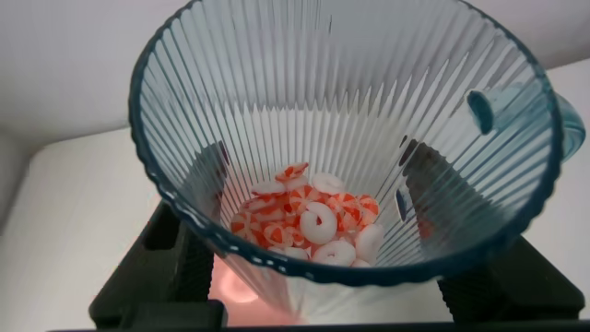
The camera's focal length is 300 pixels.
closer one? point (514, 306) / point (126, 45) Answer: point (514, 306)
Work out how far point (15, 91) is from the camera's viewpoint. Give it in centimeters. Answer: 35.9cm
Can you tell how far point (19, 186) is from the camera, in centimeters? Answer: 39.1cm
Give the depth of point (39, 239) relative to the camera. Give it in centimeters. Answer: 34.3cm
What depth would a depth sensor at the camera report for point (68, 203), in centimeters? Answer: 36.4cm
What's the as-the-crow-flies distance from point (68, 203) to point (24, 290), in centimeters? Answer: 10.1cm
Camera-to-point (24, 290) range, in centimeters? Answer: 31.2cm
